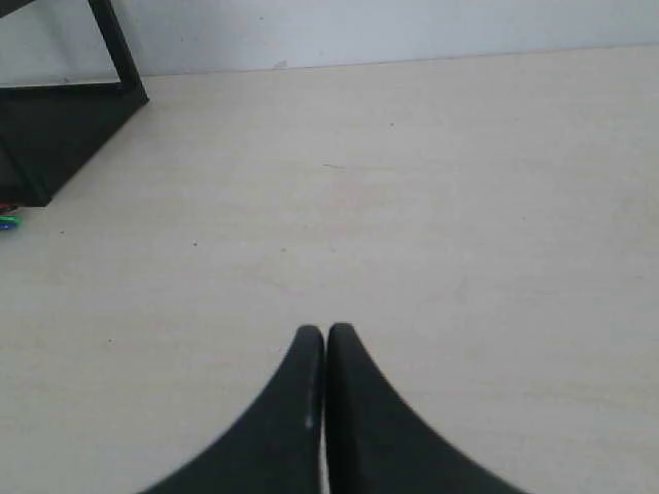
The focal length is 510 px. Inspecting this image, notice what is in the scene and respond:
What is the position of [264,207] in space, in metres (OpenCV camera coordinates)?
(-0.056, -0.014, 0.444)

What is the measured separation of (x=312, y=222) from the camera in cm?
41.7

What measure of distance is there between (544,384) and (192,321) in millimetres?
224

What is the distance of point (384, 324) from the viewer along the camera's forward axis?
1.064 ft

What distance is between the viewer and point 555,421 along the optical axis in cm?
26.2

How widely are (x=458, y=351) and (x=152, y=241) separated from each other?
0.265m

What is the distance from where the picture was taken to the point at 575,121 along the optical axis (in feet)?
1.586

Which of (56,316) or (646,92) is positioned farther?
(646,92)

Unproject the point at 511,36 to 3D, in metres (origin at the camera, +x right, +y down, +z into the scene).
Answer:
(0.222, -0.227, 0.619)

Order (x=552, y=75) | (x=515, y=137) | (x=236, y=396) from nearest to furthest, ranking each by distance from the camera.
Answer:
(x=236, y=396) < (x=515, y=137) < (x=552, y=75)

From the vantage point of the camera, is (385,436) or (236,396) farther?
(236,396)

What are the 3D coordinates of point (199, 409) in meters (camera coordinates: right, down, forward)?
(-0.075, 0.108, 0.296)

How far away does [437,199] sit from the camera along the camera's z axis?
419mm

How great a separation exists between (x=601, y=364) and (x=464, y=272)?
99 mm

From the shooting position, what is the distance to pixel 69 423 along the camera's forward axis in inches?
11.88

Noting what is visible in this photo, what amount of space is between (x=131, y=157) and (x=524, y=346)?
438mm

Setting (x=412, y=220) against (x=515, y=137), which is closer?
(x=412, y=220)

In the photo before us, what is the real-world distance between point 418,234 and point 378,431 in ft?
1.062

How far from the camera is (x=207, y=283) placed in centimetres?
37.8

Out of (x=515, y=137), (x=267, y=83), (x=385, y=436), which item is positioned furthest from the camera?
(x=267, y=83)

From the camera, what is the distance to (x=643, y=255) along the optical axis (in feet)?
1.116

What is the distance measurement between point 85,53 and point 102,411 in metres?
0.557

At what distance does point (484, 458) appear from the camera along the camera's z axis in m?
0.251
